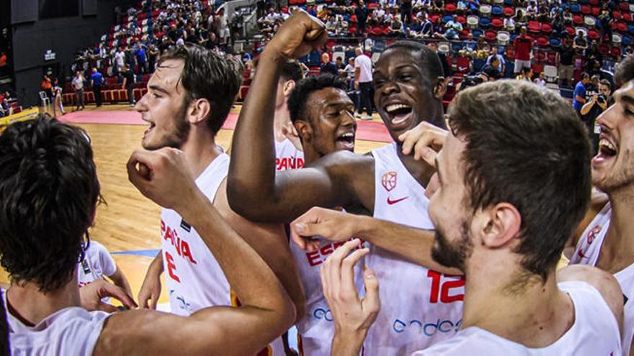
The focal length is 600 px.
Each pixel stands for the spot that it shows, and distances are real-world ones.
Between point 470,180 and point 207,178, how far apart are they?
1659 mm

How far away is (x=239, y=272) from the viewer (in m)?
1.92

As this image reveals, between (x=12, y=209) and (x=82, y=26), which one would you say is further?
(x=82, y=26)

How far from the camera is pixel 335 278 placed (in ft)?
5.63

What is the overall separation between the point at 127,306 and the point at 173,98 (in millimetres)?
1109

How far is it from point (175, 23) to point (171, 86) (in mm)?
21107

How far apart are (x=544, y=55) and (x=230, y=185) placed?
51.2 feet

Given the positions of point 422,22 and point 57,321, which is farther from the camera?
point 422,22

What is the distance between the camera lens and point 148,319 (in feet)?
5.65

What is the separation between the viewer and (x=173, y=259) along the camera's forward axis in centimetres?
290

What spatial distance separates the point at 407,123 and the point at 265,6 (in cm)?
2059

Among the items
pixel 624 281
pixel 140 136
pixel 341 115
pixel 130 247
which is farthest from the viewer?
pixel 140 136

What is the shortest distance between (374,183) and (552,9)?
19.4 meters

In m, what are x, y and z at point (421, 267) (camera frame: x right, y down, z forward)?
(0.42, 0.36, 2.41)

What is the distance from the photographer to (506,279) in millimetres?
1537

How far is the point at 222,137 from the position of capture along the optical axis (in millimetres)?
14148

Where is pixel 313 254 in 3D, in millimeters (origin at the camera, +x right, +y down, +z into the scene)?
(-16, 388, 3035)

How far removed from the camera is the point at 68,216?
5.48 feet

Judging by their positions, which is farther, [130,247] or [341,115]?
[130,247]

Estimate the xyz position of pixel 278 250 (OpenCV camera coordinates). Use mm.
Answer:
(-159, 300, 2482)

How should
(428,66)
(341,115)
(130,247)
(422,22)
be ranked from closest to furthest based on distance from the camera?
1. (428,66)
2. (341,115)
3. (130,247)
4. (422,22)

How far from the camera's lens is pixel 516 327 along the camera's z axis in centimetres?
150

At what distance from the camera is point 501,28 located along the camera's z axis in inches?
775
